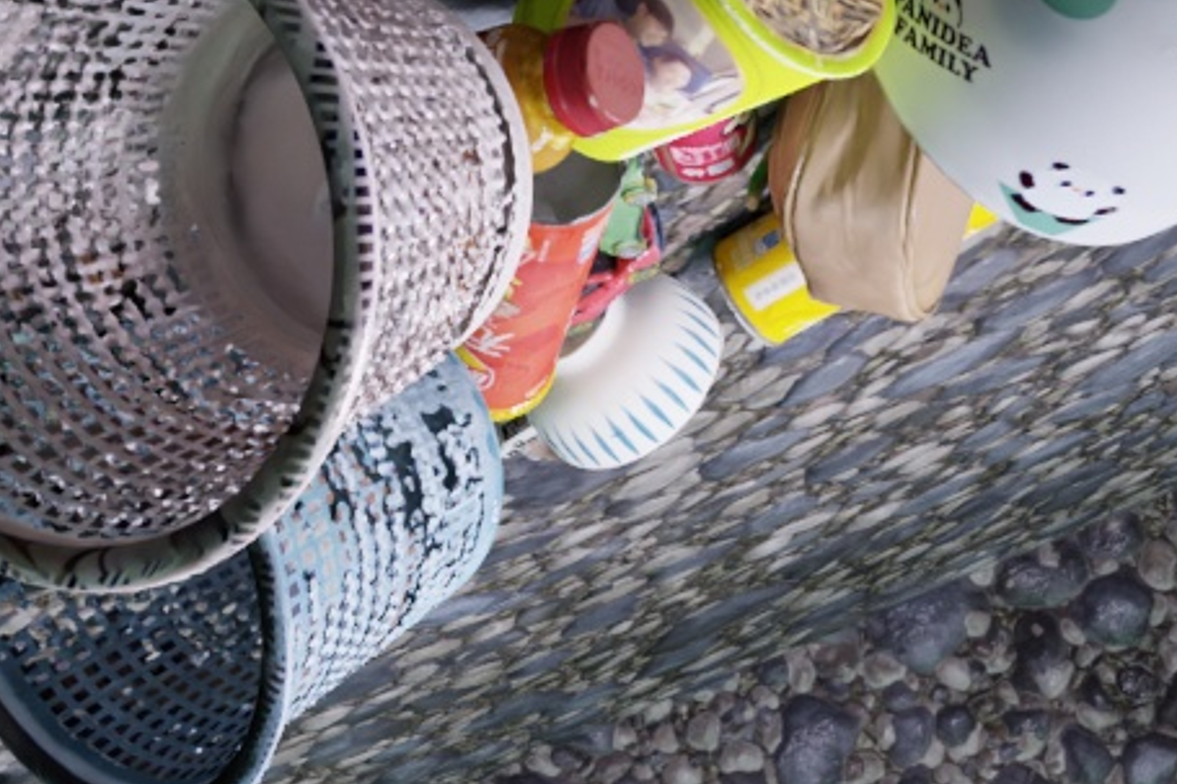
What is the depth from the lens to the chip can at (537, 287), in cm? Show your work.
Opposite edges: (605, 162), (496, 420)
Real size across the view ≈ 13.4 cm
Apparent size = √((605 − 496)² + (420 − 162)²) = 280 px
Focal length ≈ 2370 px
Distance = focal length × real size / apparent size = 2370 × 13.4 / 280 = 113.4 cm
